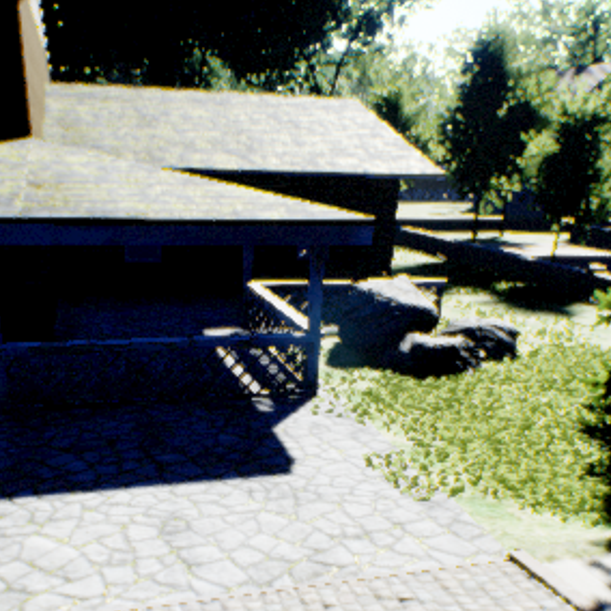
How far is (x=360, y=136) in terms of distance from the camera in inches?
895

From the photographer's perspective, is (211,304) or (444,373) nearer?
(444,373)

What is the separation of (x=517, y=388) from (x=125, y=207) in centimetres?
747

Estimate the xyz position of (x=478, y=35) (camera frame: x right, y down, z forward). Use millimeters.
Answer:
(6785, -10250, 30277)

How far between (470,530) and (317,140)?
16068mm

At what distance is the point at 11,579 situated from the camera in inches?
239

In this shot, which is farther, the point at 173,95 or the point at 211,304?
the point at 173,95

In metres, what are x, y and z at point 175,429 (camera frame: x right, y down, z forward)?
(-1.95, 1.87, 10.07)

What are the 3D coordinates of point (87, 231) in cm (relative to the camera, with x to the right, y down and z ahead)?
(-300, -94, 972)

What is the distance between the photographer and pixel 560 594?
6.17 meters

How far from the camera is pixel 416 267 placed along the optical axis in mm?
27874

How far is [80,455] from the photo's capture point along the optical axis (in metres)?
8.99

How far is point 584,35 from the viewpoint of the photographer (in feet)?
255

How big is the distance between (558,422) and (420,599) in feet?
19.0

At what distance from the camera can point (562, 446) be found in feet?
33.0

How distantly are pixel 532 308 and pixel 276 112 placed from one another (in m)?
10.3

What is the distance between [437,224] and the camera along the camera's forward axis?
4232cm

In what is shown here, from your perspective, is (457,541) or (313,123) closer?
(457,541)

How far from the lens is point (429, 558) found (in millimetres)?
6812

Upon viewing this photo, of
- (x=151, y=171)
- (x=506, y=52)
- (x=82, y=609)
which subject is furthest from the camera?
(x=506, y=52)

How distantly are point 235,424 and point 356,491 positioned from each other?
2724 millimetres

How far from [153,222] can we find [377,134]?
14506 millimetres

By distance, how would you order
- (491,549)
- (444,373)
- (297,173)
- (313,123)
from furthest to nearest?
(313,123), (297,173), (444,373), (491,549)
